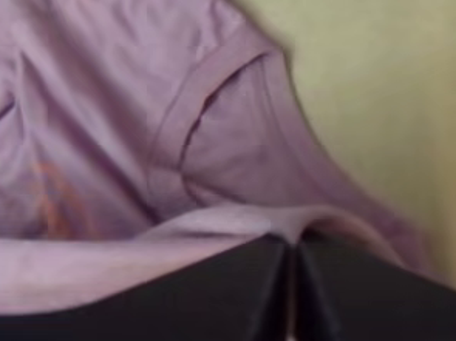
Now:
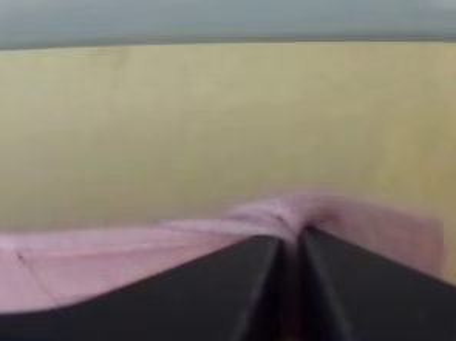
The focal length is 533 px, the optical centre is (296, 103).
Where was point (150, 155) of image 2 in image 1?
out of view
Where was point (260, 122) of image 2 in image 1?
out of view
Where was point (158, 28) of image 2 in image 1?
out of view
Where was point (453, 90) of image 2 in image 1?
out of view
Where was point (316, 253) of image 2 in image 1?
on the gripper
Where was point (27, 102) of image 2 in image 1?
out of view
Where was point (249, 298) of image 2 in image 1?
on the gripper
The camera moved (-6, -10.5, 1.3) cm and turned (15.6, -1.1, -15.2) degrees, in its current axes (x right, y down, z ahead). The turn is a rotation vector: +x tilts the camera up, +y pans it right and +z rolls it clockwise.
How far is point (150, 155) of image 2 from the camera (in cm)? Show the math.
In image 1: out of view, so can't triangulate
Estimated depth ≈ 36.5 cm
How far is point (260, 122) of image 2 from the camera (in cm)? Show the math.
In image 1: out of view, so can't triangulate
Estimated depth ≈ 35.8 cm
